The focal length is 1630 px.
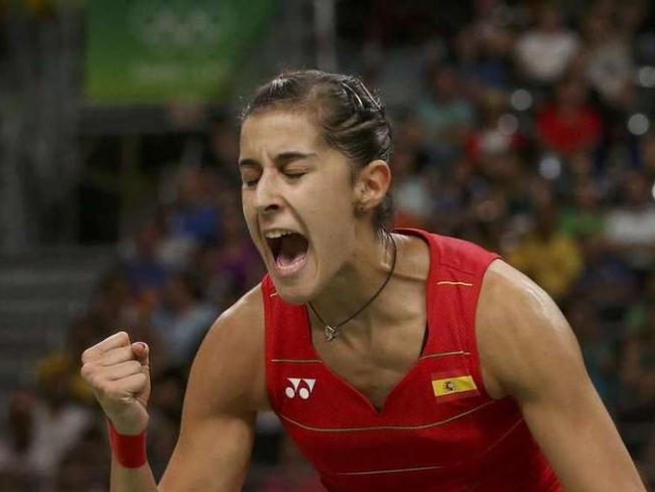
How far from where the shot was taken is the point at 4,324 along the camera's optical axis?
12888mm

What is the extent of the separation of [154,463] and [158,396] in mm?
522

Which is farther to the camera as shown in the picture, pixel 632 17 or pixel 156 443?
pixel 632 17

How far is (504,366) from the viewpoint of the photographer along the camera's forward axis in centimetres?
376

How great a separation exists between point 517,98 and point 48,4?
13.6 ft

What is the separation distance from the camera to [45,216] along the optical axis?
544 inches

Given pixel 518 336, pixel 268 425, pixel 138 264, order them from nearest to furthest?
pixel 518 336, pixel 268 425, pixel 138 264

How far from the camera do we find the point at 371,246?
12.9ft

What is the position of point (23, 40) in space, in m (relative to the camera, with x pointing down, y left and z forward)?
(-1.71, 2.53, 13.54)

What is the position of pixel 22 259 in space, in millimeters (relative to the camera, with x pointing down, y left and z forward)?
(114, 2511, 13403)

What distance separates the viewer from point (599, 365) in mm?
9575

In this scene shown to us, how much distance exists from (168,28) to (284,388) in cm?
753

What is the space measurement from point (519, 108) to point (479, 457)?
7792 mm

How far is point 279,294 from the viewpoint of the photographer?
3.82m

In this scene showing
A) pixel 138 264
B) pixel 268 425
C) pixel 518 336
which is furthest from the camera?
pixel 138 264

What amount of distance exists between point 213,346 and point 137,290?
23.9 feet

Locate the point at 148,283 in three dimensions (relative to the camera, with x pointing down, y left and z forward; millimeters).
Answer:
(263, 1251, 11377)

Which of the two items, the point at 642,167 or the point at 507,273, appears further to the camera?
the point at 642,167

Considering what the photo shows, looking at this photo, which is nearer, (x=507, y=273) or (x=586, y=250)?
(x=507, y=273)

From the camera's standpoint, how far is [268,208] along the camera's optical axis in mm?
3660

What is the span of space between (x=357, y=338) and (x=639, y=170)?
7116 mm

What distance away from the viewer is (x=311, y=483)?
8547 mm

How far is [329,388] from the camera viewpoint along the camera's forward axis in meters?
3.97
